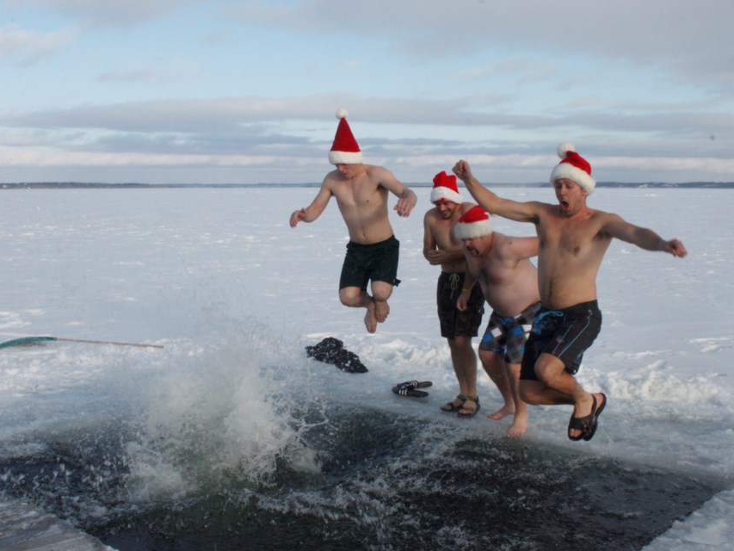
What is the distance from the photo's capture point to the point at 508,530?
13.0 feet

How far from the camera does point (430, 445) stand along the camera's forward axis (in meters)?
5.22

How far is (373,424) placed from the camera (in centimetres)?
572

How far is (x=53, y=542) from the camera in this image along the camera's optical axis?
3.72 metres

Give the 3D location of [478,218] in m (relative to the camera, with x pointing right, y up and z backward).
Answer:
(0.79, 0.40, -5.35)

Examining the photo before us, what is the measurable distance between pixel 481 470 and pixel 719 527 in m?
1.38

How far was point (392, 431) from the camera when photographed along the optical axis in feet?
18.2

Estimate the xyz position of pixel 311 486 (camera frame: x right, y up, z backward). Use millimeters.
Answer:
(-346, -1308, -4684)

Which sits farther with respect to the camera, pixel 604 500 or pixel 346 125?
pixel 346 125

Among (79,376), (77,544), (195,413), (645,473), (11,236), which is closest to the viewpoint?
(77,544)

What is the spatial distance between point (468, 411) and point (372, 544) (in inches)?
87.5

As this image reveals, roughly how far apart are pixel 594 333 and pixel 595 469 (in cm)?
87

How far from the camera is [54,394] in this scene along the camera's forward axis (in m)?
6.48

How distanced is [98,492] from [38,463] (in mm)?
660

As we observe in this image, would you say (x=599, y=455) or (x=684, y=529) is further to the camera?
(x=599, y=455)

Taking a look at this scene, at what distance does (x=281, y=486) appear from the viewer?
15.4 ft

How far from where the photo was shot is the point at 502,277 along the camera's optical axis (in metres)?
5.50

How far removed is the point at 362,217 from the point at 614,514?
3226 mm

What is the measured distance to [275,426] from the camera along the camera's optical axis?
17.5ft

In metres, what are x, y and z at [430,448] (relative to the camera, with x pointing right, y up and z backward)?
(0.43, -1.17, -5.17)

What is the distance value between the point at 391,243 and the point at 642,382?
240 cm

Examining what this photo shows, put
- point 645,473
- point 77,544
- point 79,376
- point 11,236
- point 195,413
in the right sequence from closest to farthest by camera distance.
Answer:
point 77,544, point 645,473, point 195,413, point 79,376, point 11,236

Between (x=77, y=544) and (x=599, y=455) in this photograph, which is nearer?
(x=77, y=544)
